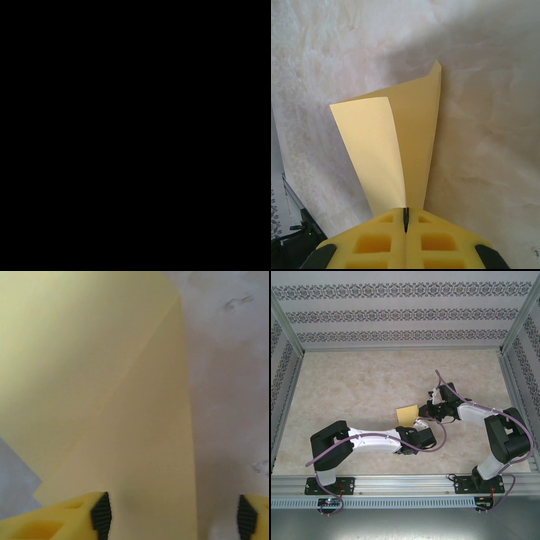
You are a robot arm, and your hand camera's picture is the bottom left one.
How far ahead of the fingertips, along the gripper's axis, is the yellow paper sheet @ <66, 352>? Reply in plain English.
The forward offset of the yellow paper sheet @ <66, 352> from the gripper's fingertips along the gripper's pointing direction is 7.1 centimeters.
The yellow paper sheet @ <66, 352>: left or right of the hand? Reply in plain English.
To grasp the yellow paper sheet @ <66, 352>, the jaws have to slide left.
